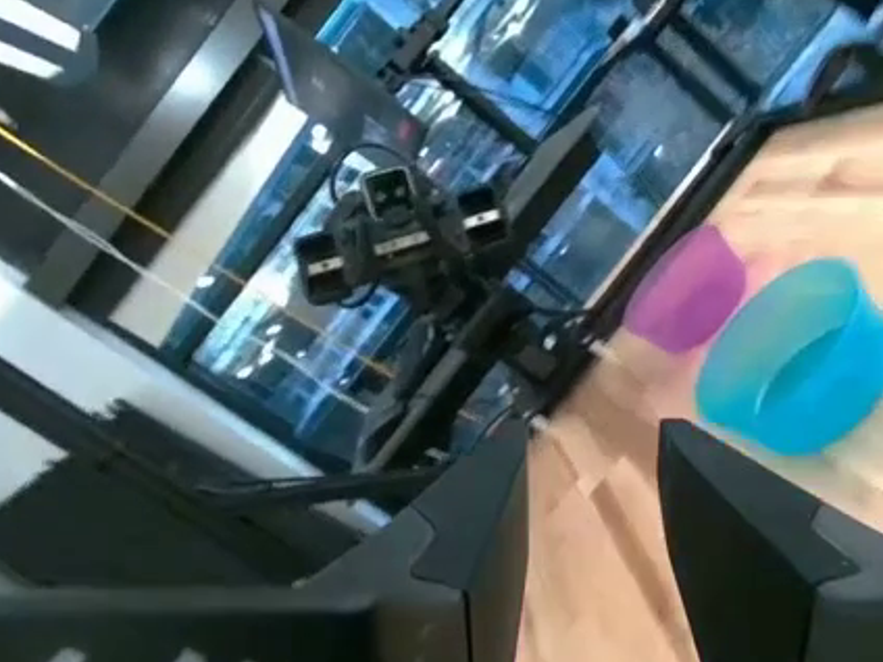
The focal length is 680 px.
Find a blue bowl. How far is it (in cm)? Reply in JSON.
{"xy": [809, 327], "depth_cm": 43.1}
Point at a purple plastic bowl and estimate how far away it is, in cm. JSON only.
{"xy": [694, 288], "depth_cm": 56.2}
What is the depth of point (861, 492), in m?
0.325
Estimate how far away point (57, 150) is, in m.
3.223
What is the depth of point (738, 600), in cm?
7.4
